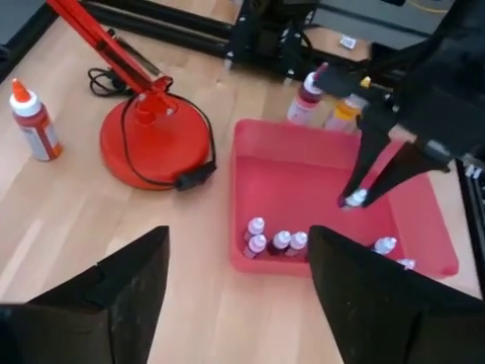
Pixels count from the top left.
Suppose the picture is spun 180°: on which side of the white cap at (258,243) does the small bottle at (30,115) land, right or left?
Right

For a vector drawn from the white cap at (258,243) to the small bottle at (30,115) in image coordinates, does its horizontal component point left or right?
Left

